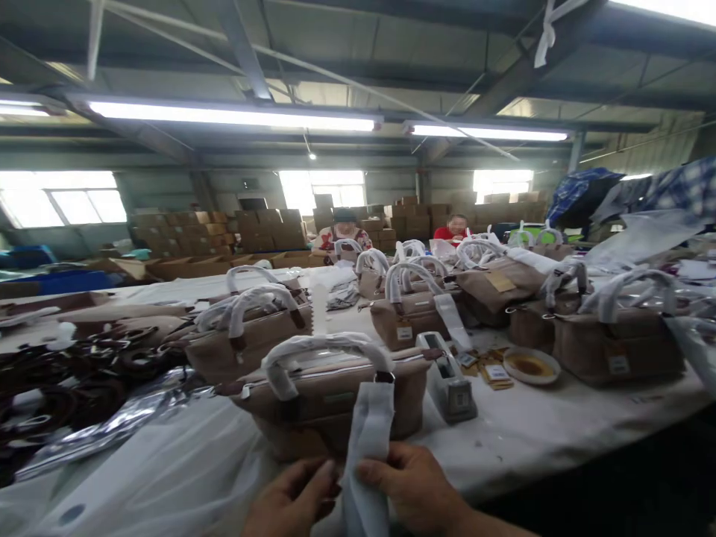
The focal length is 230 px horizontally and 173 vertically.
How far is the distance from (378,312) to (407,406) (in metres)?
0.312

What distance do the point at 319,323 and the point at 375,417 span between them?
176mm

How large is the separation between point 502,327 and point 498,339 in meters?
0.097

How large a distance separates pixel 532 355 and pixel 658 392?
0.762ft

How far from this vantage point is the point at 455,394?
0.392 meters

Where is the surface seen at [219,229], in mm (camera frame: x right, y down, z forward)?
(-3743, -1439, 7140)

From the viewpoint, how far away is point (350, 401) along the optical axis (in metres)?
0.346

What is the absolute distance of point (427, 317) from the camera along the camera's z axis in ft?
2.103

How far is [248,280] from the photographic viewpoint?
1.011m

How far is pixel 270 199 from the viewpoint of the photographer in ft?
24.126

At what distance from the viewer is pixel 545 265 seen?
21.01 inches

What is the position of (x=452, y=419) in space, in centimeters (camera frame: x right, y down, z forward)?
(17.7, 37.4, 40.5)

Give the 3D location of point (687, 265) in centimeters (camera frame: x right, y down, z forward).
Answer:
(171.0, -2.4, 93.7)

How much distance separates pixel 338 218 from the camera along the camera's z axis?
186.2 centimetres

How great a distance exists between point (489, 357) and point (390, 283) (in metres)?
0.366

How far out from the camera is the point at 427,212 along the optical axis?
691.2 centimetres

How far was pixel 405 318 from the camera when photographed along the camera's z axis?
625mm
